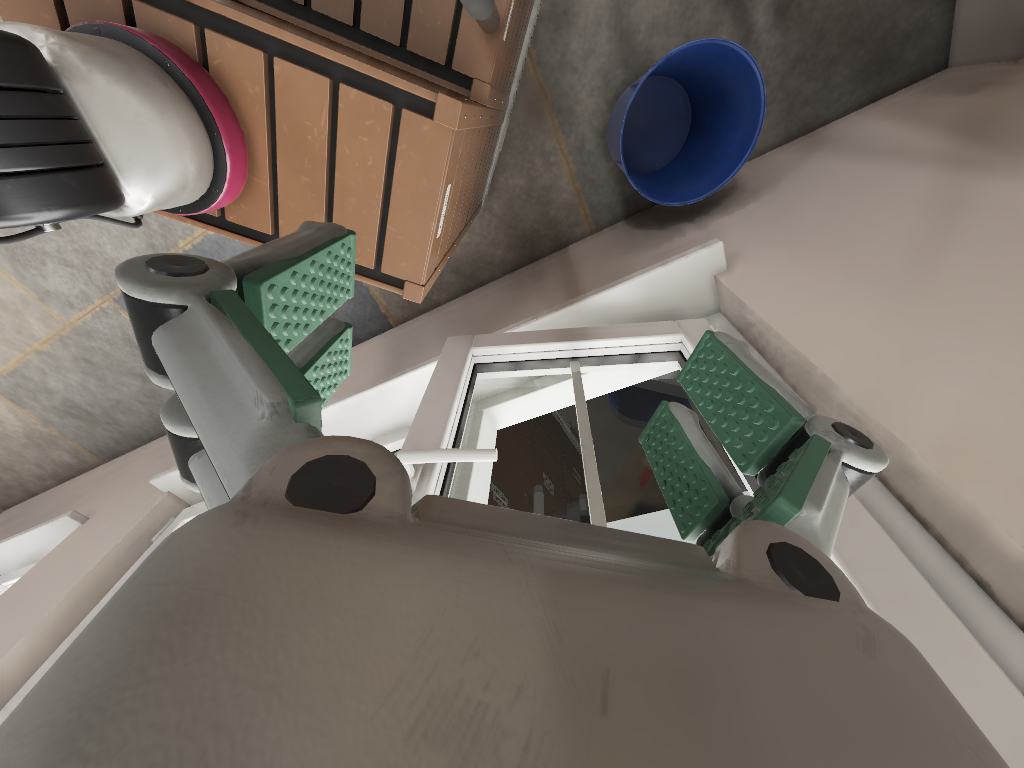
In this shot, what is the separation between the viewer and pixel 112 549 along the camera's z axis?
1090 mm

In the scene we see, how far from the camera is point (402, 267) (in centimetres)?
53.7

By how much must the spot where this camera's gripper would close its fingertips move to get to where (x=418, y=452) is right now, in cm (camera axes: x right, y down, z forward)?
(-11.6, 9.4, 32.1)

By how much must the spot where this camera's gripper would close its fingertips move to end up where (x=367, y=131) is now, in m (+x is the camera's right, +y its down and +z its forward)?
(-0.175, -0.289, 0.315)

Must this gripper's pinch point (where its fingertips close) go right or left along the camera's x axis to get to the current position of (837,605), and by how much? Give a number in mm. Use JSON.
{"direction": "right", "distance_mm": 34}

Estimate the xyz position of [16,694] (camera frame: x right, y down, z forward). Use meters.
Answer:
(-1.117, 0.700, 0.840)

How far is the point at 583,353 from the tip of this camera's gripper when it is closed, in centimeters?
63.6

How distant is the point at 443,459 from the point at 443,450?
1.1 cm

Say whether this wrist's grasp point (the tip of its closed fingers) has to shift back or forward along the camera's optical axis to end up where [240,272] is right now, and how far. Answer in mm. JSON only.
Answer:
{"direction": "back", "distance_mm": 55}

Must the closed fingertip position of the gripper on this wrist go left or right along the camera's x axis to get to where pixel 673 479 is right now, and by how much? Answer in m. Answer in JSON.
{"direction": "right", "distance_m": 0.050}

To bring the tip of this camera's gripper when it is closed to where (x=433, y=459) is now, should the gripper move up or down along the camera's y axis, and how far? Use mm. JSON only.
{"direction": "down", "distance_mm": 101}

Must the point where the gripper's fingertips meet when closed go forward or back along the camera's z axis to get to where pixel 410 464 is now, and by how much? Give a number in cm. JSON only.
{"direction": "forward", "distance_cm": 33.5}

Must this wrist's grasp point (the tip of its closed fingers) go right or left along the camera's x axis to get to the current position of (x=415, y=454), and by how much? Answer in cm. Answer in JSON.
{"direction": "left", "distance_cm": 11.9}

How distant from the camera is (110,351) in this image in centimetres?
171.9

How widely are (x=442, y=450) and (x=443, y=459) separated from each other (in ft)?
0.04

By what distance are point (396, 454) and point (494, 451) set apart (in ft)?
0.40

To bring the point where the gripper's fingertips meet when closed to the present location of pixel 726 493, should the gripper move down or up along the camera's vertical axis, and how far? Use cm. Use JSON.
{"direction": "down", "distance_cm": 4.3}

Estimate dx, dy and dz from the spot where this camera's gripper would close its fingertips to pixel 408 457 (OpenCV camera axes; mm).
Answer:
(-127, 100, 320)

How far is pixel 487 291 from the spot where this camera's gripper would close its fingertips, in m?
1.27

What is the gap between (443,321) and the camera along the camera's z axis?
4.325 ft
